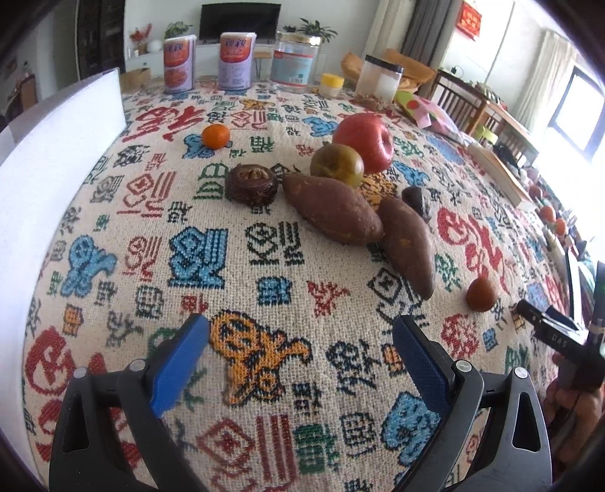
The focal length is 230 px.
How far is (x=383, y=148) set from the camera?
203 millimetres

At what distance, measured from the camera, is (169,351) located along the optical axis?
0.073 m

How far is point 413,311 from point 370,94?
0.442 metres

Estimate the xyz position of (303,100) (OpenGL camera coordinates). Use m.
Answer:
(0.007, 0.265, -0.354)

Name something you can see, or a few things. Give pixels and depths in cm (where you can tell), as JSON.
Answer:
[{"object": "mandarin", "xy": [216, 135], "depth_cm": 21.1}, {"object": "small orange fruit", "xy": [480, 294], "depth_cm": 15.2}, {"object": "dark cut-open fruit", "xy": [252, 184], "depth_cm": 17.2}, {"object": "white box", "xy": [57, 167]}, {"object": "red apple", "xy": [365, 140], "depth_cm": 19.4}, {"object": "green-brown fruit", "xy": [337, 165], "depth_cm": 18.0}]

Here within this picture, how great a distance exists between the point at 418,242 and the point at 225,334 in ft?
0.464

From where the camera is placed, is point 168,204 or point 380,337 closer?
point 380,337

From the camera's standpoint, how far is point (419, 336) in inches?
3.33

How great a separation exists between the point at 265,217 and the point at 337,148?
0.083 metres

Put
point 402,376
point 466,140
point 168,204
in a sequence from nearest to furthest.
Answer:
point 402,376
point 168,204
point 466,140

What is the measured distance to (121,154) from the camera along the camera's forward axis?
0.659ft

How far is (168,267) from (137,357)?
0.065 meters

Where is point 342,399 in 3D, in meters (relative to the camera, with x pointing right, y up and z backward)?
(0.025, -0.086, -0.114)

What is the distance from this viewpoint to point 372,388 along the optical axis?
4.67 inches

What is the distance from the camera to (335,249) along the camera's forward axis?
0.175m

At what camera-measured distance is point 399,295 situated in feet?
0.529

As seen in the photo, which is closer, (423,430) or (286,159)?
(423,430)

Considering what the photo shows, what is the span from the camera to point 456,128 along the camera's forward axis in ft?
1.387
